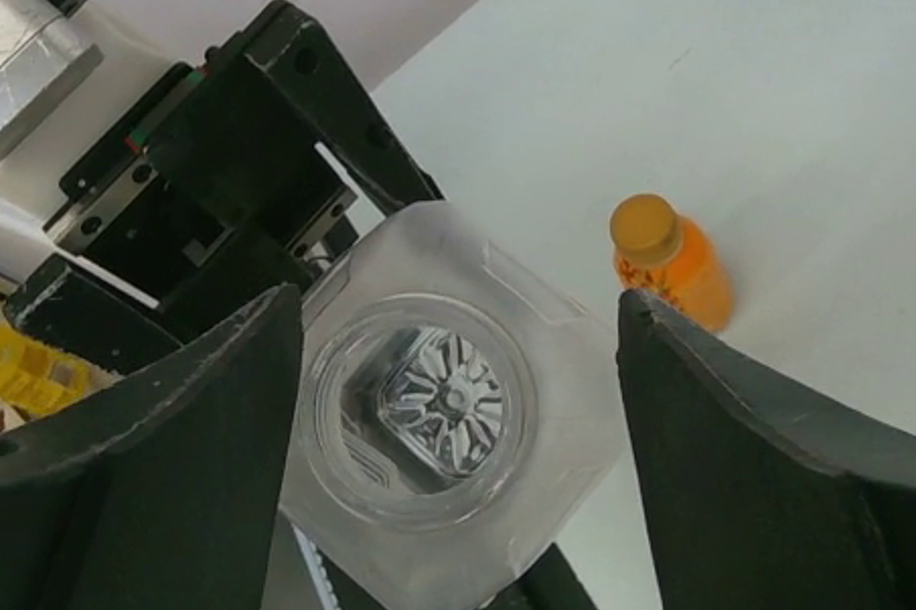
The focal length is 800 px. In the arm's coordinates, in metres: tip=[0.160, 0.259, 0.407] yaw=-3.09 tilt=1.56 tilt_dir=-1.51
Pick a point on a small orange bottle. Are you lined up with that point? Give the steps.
Small orange bottle: pixel (665, 254)
Spot straight below the gripper: (543, 386)
Offset right in the picture ~ -0.007 m (measured parallel to the ground, though from here the point appears right of the landing spot)
Offset up in the picture ~ 0.188 m
Picture right, in the arm's axes = (cos(yaw), sin(yaw)) = (cos(-3.09), sin(-3.09)) = (-0.999, -0.052)
Picture up, in the arm's axes = (-sin(yaw), cos(yaw)) = (0.052, -0.999)
Move = offset right * picture right + offset up * picture up = -0.007 * (-0.999, -0.052) + 0.188 * (0.052, -0.999) = (0.017, -0.187) m
Goal = tip + move = (0.160, 0.259) + (0.017, -0.187) = (0.177, 0.072) m
Distance to move = sqrt(0.017**2 + (-0.187)**2) = 0.188 m
Lined up (within 0.02 m)? 0.188 >= 0.02, so no
